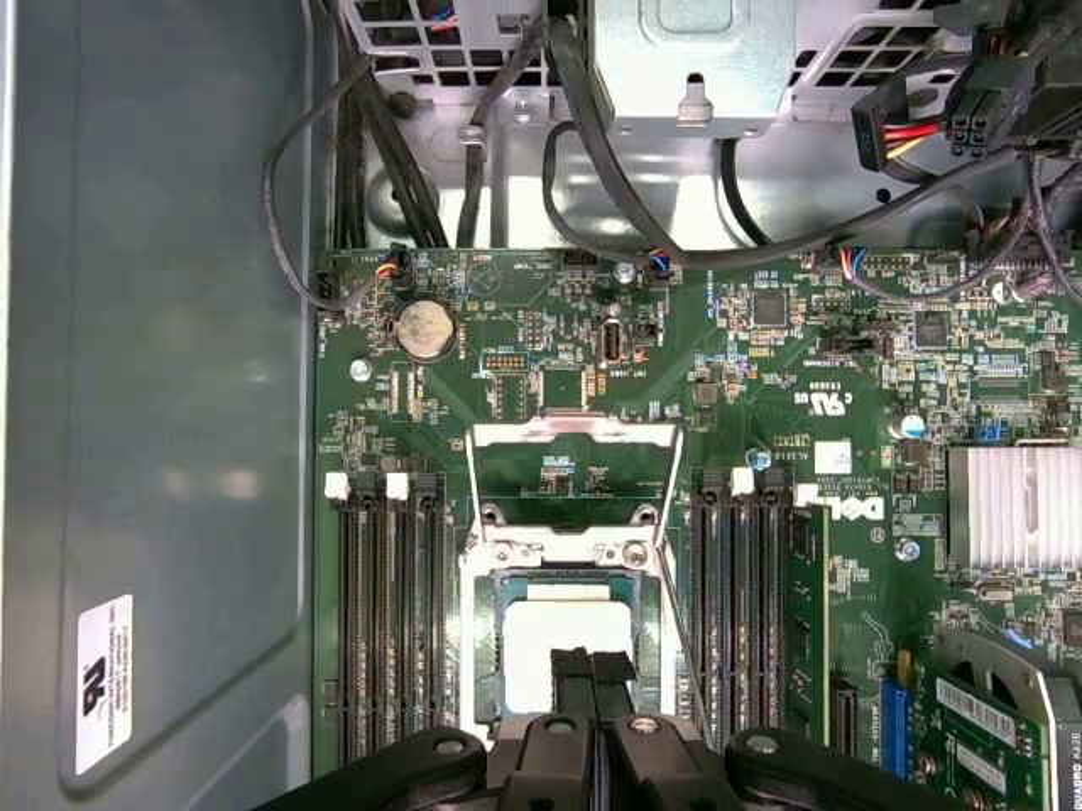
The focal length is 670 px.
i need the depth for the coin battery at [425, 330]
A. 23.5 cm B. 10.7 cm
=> A
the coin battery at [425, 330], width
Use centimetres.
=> 2.1 cm
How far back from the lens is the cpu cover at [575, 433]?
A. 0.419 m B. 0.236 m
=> B
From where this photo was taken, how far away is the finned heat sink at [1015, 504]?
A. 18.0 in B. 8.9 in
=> B
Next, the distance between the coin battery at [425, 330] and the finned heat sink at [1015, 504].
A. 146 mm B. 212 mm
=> B
